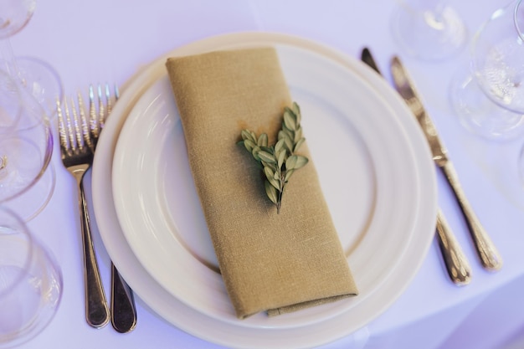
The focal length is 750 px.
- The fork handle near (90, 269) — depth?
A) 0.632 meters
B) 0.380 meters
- A
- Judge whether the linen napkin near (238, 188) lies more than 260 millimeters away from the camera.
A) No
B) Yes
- B
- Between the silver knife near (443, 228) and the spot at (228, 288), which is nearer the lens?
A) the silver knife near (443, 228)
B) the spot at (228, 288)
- B
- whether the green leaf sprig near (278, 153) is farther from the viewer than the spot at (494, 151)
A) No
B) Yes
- A
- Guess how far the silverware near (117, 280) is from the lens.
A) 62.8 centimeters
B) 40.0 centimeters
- A
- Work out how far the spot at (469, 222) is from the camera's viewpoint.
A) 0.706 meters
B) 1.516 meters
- A
